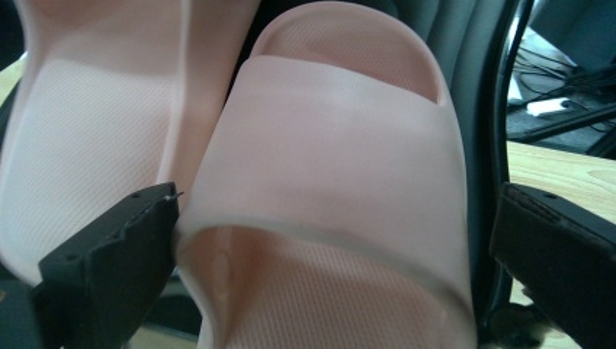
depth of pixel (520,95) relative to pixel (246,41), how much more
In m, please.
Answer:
Around 1.103 m
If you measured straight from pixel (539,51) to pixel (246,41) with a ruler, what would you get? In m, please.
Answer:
Around 1.598 m
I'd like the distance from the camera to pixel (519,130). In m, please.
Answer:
Around 1.132 m
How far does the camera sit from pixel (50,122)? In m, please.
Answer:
Around 0.145 m
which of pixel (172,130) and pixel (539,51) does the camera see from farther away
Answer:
Pixel (539,51)
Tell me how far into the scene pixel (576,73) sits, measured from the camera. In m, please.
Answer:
Around 1.181 m
